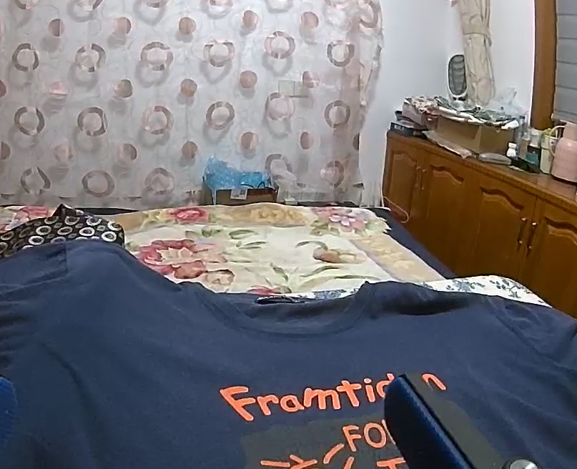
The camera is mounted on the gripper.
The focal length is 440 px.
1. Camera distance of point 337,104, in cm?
227.8 cm
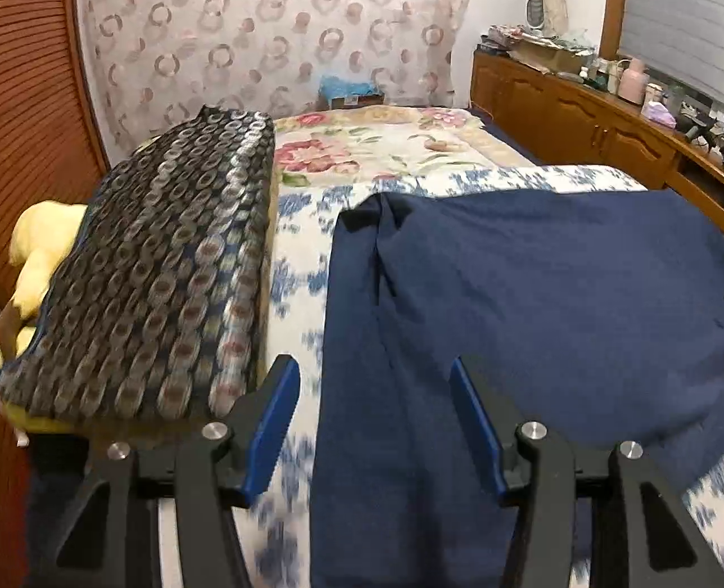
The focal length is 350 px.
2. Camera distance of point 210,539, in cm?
4.6 cm
